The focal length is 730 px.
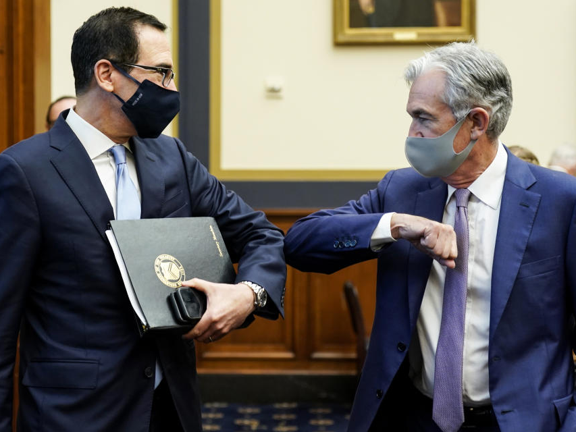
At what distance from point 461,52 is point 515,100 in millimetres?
3963

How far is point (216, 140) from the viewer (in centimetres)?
570

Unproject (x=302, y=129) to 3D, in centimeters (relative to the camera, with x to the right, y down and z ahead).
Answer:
(12, -68, 572)

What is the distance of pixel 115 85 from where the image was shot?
6.23 feet

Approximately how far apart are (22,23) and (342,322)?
305 cm

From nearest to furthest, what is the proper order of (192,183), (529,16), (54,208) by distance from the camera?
(54,208), (192,183), (529,16)

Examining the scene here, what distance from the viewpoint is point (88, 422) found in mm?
1755

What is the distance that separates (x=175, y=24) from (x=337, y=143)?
1.55 meters

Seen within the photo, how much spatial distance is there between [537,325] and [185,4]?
14.7 feet

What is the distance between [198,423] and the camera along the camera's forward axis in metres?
1.95

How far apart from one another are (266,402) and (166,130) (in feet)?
7.24

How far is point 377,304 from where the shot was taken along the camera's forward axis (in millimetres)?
2003

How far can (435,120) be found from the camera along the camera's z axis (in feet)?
6.30

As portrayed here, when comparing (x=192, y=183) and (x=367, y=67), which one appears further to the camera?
(x=367, y=67)

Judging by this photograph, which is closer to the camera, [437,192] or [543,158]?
[437,192]

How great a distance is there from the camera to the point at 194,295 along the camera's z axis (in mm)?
1788

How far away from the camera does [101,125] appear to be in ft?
6.27

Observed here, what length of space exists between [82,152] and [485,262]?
3.49 feet

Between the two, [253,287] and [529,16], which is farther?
[529,16]

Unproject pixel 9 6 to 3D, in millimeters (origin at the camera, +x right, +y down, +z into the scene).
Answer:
(-1519, -1145, 4011)

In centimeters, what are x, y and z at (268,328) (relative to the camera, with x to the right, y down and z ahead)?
(-15, 86, 557)

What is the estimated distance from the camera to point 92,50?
1.90 meters

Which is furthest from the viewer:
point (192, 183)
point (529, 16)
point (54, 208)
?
point (529, 16)
